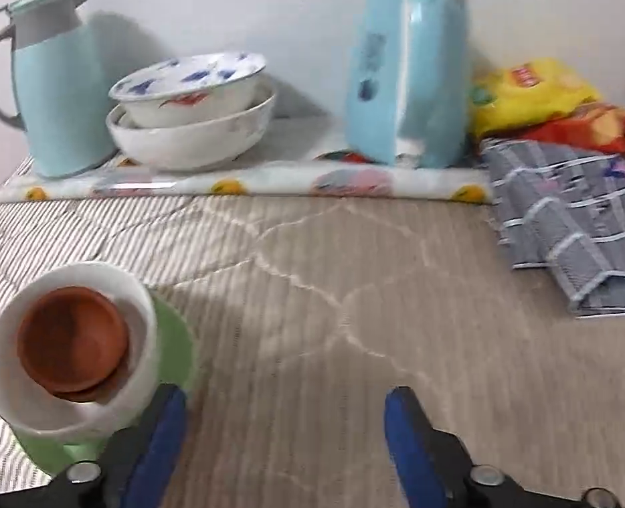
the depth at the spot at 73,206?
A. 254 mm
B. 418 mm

B

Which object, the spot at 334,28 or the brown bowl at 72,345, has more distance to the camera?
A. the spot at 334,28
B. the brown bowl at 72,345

A

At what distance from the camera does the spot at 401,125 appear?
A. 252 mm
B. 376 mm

B

